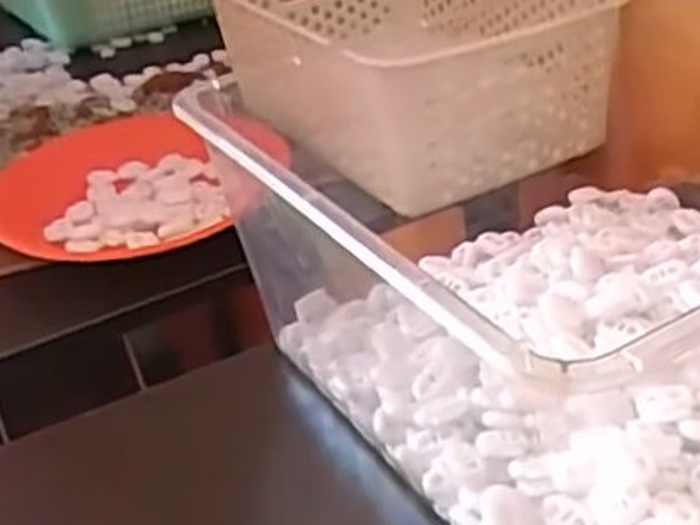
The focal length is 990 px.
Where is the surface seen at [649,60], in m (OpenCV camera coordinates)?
(0.200, -0.135, 0.642)

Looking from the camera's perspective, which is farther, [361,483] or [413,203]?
[413,203]

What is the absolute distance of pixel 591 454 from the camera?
1.256 feet

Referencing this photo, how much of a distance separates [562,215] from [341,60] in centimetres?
18.1

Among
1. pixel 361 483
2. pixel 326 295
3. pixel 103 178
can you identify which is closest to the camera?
pixel 361 483

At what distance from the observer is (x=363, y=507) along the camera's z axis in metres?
0.431

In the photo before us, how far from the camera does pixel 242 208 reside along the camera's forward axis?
60.5cm

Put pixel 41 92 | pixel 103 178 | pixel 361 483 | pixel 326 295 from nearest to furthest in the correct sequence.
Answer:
1. pixel 361 483
2. pixel 326 295
3. pixel 103 178
4. pixel 41 92

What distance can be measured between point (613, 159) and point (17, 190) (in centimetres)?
40.9

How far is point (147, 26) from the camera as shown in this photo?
100.9cm

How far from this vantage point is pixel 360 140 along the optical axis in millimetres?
659

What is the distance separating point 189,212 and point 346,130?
0.129 m

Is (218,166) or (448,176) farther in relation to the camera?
(218,166)

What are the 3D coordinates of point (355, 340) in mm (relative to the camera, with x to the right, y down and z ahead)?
(3, 39, 502)

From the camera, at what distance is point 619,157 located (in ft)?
2.250

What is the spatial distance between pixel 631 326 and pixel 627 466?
0.300 feet

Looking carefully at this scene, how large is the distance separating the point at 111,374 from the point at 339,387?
220 millimetres

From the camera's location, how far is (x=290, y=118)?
2.348 feet

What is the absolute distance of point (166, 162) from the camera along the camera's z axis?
27.27 inches

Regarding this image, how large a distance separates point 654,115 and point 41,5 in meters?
0.584

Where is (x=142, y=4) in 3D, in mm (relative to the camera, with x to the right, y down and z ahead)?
(-203, -253, 973)

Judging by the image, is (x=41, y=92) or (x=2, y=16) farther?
(x=2, y=16)

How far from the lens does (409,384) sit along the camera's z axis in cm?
44.8
